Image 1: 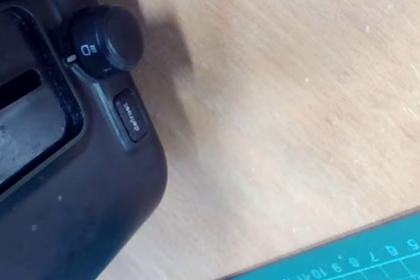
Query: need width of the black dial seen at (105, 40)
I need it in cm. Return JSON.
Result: {"answer_cm": 4.3}
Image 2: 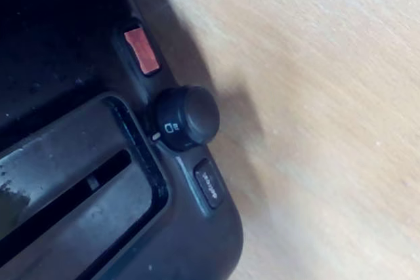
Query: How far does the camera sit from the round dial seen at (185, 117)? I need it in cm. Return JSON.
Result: {"answer_cm": 32.3}
